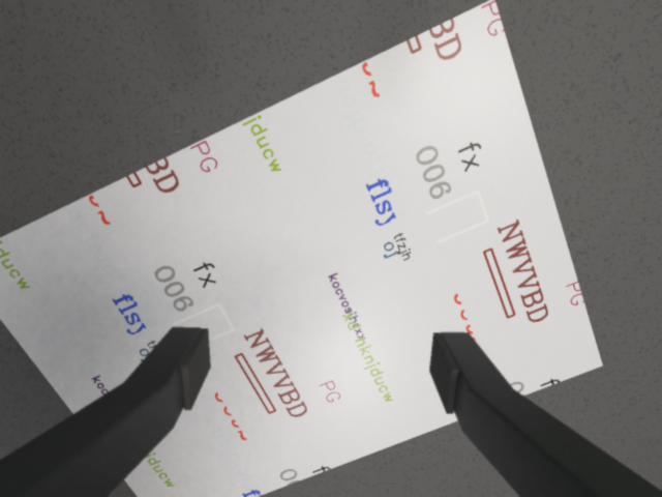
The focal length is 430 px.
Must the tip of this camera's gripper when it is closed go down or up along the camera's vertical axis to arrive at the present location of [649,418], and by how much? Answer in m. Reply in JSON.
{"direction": "down", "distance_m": 0.075}

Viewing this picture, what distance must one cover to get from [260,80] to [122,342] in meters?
0.16

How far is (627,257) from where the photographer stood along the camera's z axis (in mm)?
234

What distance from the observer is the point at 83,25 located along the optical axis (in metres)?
0.19

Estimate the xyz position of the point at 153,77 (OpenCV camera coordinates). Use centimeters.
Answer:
(-8.3, -8.0, 20.1)

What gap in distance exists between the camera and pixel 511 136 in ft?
0.70

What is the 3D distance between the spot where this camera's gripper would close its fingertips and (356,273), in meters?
0.11

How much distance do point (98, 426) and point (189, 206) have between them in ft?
0.49

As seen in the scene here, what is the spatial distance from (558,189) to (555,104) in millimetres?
43

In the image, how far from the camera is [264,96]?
0.20 m

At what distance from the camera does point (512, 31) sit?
0.20 meters

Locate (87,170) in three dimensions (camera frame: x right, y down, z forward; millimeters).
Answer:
(-121, -39, 213)

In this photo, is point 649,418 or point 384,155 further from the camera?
point 649,418

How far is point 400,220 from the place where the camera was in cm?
22.5

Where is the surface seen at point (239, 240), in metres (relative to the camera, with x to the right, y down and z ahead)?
(-0.048, -0.004, 0.226)

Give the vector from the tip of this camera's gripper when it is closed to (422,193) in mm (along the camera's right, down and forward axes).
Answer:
(50, -58, 92)

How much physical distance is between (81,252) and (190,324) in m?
0.07

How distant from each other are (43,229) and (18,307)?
4.9cm

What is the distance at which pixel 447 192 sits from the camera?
0.22 m

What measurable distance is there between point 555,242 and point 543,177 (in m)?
0.04

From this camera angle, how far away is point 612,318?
0.24m

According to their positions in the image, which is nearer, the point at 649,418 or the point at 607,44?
the point at 607,44

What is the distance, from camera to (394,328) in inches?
9.60
